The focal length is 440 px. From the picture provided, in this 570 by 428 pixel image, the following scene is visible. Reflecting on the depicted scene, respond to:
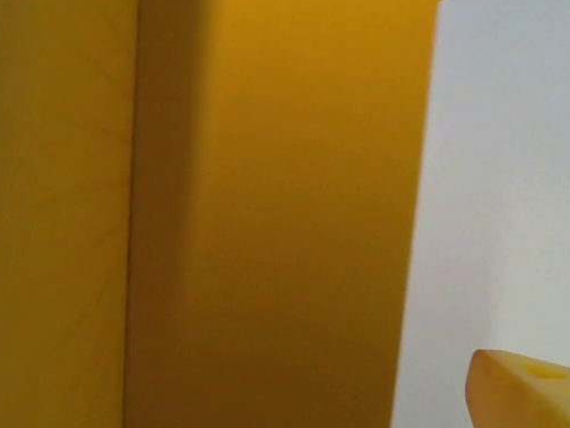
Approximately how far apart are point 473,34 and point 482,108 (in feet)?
0.147

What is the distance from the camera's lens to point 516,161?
0.716ft

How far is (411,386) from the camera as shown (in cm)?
22.3

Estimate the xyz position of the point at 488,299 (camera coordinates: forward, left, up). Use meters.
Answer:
(0.211, -0.093, -0.039)

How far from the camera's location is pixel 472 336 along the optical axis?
0.694ft

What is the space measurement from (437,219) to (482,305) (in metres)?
0.048

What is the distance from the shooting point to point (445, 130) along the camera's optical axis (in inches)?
9.62

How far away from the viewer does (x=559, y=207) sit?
0.203m

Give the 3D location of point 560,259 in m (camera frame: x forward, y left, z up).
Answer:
(0.198, -0.118, -0.020)

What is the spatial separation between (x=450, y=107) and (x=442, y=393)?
0.146 m

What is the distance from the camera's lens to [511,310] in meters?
0.205

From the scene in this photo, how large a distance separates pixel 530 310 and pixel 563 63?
0.380ft

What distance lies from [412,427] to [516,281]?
0.085 meters

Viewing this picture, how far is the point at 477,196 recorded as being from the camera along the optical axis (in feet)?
0.740

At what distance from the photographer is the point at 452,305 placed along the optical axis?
0.220 meters

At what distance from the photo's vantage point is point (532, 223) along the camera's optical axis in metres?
0.208

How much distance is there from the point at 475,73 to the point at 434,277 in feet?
0.363

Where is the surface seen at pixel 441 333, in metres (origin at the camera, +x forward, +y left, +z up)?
(0.220, -0.076, -0.058)
